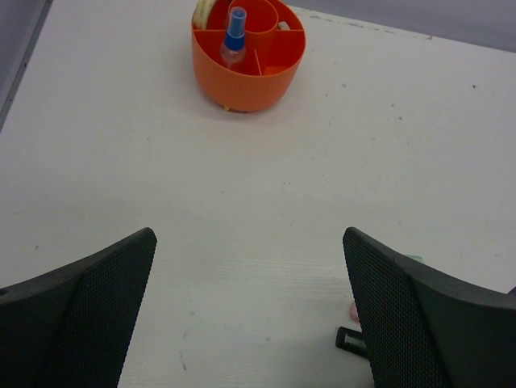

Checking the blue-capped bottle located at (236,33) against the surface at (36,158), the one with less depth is the blue-capped bottle located at (236,33).
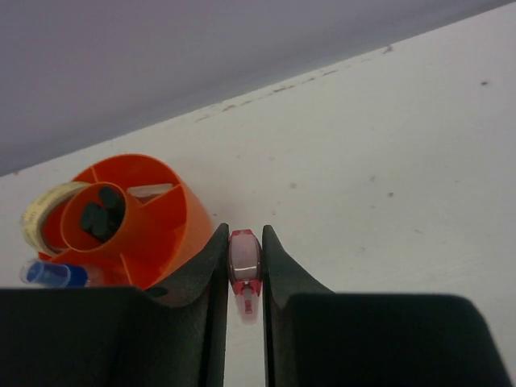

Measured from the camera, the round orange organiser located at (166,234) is 319 millimeters away.
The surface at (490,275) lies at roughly 292 millimeters from the camera.
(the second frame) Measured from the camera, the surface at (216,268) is 97 millimeters away.
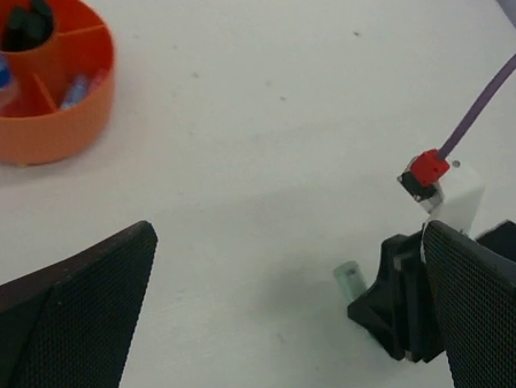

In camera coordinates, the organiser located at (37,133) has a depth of 378 millimeters.
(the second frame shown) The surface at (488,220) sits 312 millimeters from the camera.
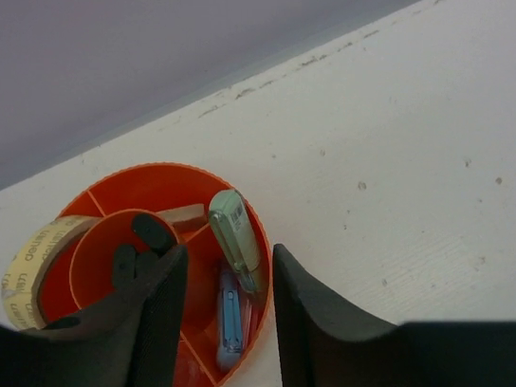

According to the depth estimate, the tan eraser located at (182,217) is 269 millimeters from the camera.
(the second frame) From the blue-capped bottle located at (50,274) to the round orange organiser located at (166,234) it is 118 millimeters.
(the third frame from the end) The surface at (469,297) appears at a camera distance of 288 millimeters.
